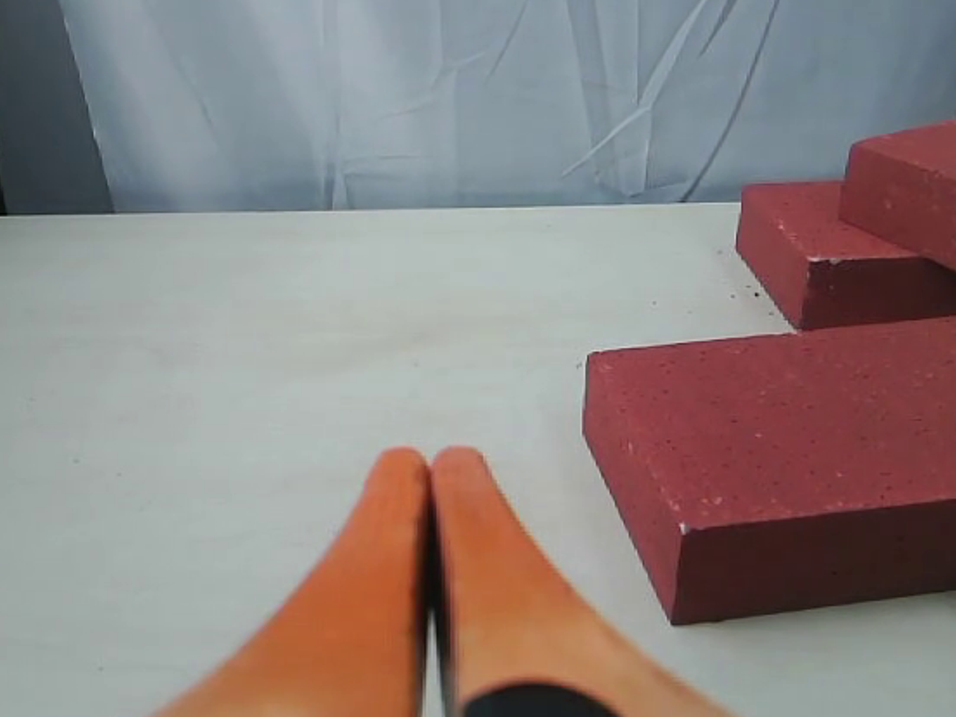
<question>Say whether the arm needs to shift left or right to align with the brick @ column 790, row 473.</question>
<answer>Right.</answer>
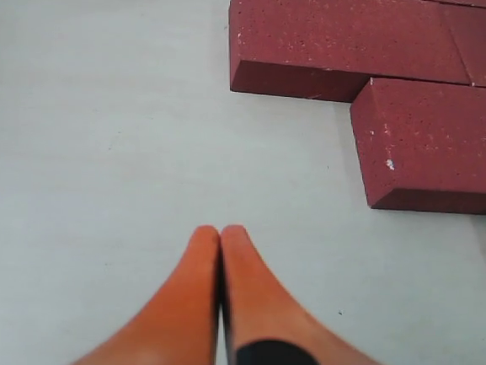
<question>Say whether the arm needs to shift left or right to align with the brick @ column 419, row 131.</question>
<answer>Right.</answer>
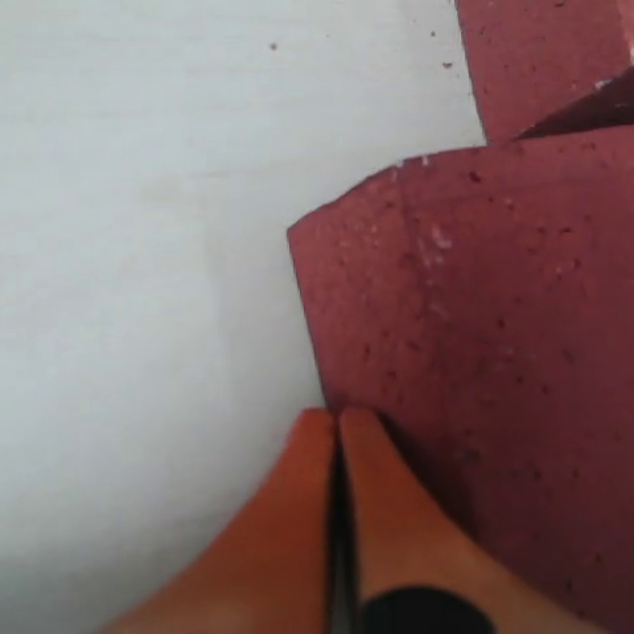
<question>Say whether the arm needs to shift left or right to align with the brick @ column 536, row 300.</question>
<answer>Right.</answer>
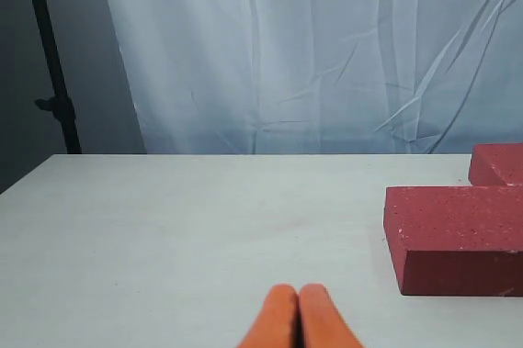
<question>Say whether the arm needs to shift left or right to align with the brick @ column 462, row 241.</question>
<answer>Right.</answer>
